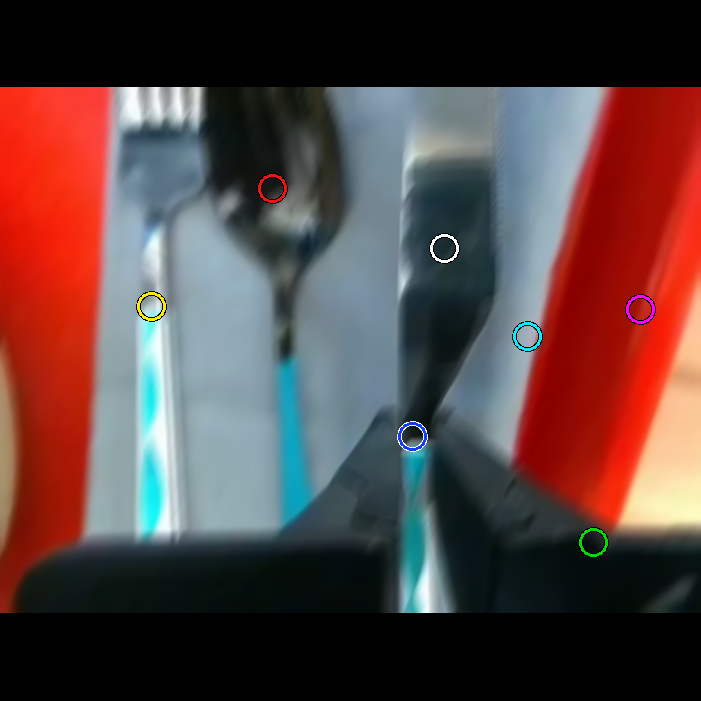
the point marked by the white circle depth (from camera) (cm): 10.1
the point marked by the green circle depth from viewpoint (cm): 3.7
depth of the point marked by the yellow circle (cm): 13.4
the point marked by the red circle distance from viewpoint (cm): 11.8
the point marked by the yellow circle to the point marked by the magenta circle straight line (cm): 12.6
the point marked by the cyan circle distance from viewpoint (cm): 11.8
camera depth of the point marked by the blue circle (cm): 10.3
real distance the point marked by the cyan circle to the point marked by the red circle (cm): 7.4
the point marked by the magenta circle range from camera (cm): 10.7
